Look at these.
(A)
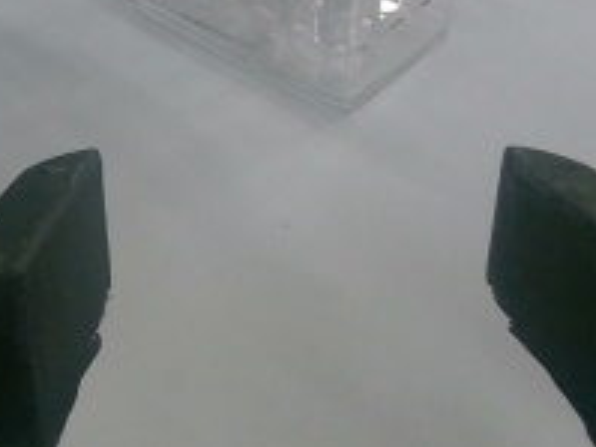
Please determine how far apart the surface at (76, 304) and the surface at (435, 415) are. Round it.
14 cm
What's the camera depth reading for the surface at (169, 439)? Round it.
19 cm
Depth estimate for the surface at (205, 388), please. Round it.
20 cm
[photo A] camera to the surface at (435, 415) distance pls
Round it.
20 cm
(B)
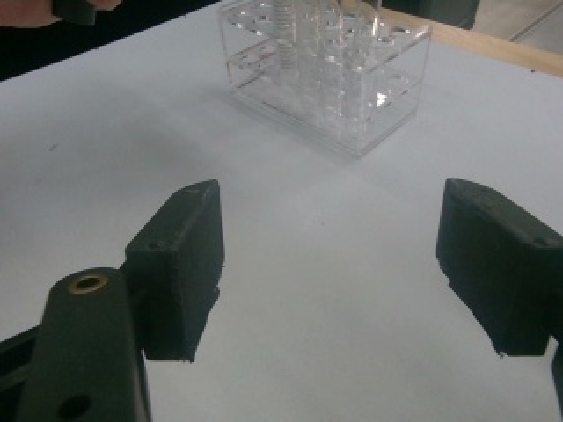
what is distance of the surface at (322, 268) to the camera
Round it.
22 cm
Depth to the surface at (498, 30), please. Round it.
197 cm
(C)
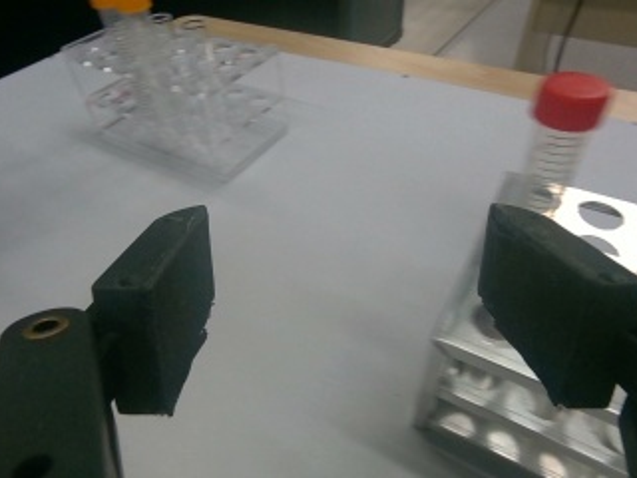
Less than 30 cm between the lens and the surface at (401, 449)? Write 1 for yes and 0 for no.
1
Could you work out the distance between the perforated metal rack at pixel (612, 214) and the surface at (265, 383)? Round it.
17 cm
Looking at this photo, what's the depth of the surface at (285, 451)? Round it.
19 cm
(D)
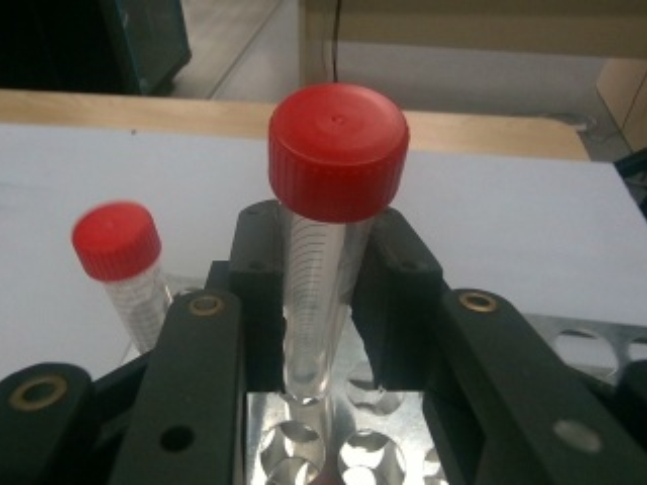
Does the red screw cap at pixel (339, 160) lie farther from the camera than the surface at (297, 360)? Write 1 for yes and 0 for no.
0
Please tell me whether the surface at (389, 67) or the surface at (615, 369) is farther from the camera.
The surface at (389, 67)
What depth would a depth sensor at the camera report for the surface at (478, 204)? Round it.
32 cm
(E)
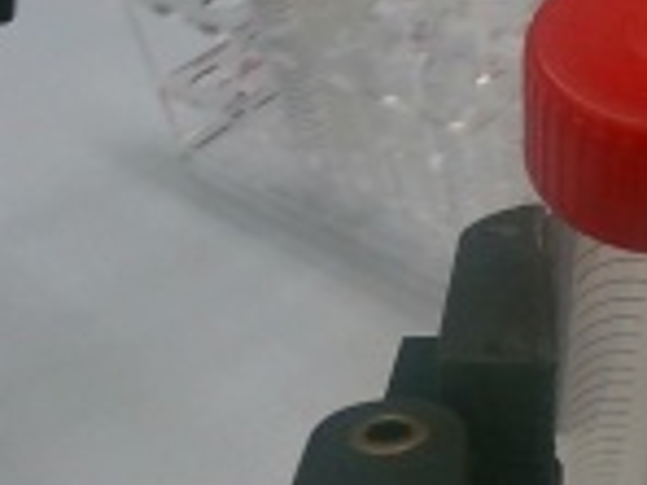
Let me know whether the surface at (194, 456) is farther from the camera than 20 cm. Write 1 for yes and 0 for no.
1
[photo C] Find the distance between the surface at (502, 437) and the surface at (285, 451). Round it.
9 cm
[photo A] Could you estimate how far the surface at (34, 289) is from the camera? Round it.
7 cm
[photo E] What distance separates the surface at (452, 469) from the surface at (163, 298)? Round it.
27 cm
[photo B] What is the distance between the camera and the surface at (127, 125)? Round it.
34 cm
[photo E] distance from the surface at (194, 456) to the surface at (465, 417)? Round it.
21 cm
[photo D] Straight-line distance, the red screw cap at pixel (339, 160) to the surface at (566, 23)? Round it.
156 cm
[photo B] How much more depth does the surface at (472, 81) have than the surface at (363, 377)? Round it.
17 cm
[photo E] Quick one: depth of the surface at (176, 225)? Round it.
36 cm
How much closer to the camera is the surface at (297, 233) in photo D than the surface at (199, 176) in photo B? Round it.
21 cm
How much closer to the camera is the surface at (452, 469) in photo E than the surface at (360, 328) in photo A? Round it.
15 cm
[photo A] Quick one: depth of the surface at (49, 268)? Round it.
8 cm
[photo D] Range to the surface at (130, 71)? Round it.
147 cm
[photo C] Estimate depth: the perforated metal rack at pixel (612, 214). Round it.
18 cm
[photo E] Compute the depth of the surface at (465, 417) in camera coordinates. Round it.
8 cm
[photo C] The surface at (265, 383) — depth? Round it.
21 cm
